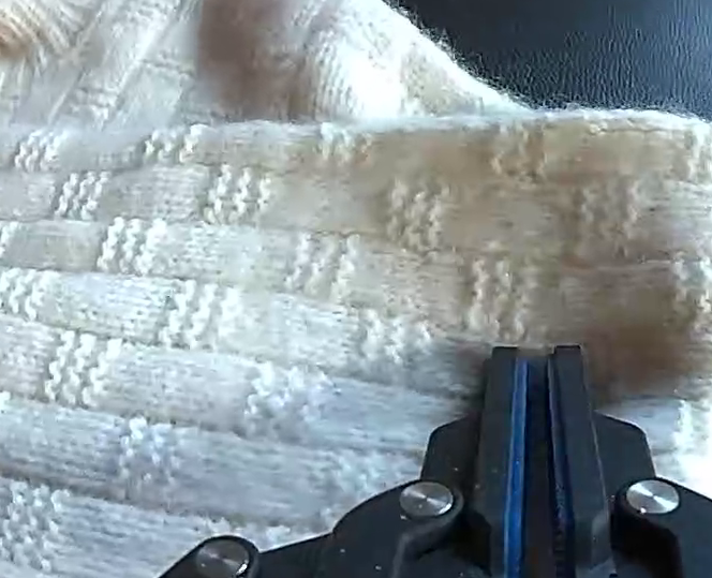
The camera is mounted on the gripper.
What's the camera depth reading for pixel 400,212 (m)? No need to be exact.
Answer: 0.13
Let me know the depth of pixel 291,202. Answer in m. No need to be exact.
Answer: 0.14
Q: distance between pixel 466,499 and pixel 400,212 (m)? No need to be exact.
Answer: 0.06
